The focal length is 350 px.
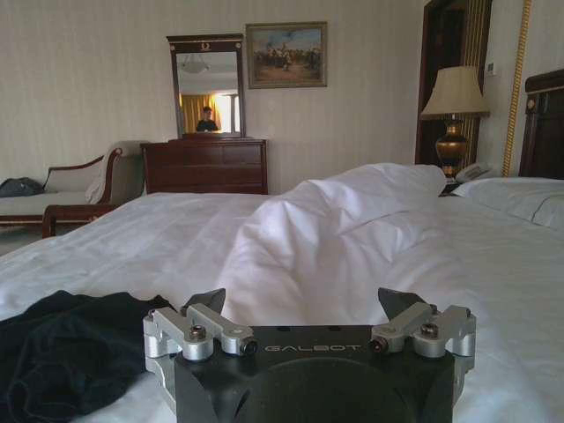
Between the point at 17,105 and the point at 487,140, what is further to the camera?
the point at 17,105

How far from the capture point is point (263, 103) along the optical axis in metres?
3.50

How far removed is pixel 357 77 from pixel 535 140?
198.4 cm

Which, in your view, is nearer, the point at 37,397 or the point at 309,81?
the point at 37,397

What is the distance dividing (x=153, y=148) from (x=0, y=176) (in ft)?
6.18

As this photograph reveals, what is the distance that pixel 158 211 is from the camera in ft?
4.50

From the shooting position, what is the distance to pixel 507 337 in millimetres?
585

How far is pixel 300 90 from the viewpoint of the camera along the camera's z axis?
3.47 meters

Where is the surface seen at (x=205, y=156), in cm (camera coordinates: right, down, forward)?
(-71.2, -54.5, 318.7)

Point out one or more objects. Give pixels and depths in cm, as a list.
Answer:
- shirt [62,353]: 39.8 cm

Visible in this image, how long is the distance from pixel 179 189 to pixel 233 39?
1536mm

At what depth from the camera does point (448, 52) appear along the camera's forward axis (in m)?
3.16

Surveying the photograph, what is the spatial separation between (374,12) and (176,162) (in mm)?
2366

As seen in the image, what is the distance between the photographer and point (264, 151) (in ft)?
10.41

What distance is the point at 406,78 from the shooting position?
343.7 centimetres

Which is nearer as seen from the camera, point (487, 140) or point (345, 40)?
point (487, 140)

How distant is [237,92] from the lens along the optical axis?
3.46 m

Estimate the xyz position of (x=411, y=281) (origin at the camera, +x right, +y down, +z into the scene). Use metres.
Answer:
(0.181, 0.093, 0.492)
